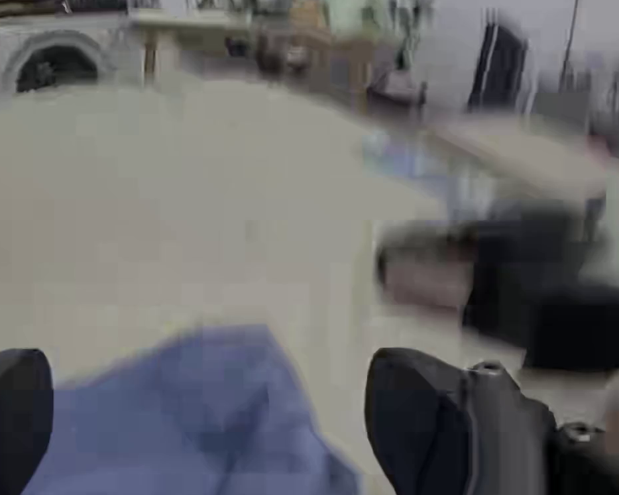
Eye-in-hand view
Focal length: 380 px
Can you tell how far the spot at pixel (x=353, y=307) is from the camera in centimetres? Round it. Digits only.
43

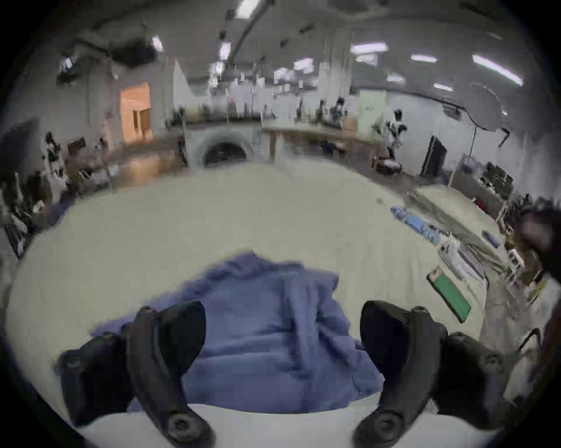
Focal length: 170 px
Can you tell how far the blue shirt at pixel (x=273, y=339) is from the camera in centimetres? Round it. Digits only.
18

